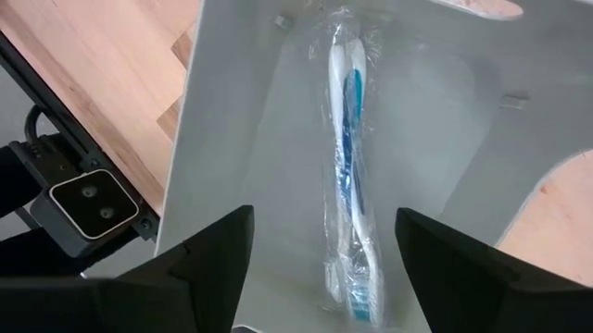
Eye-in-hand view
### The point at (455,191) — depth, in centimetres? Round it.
~18 cm

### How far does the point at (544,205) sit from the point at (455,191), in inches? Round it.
~2 in

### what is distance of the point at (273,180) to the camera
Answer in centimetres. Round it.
~20 cm

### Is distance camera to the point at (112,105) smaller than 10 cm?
no

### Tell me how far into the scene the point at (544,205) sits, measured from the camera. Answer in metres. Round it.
~0.17 m

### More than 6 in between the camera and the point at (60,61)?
yes

